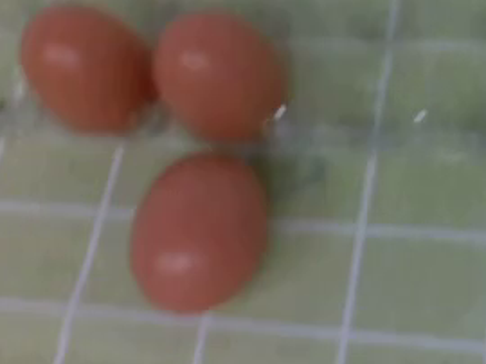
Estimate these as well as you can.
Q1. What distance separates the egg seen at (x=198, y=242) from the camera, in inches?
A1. 13.2

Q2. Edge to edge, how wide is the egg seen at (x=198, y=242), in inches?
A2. 1.7

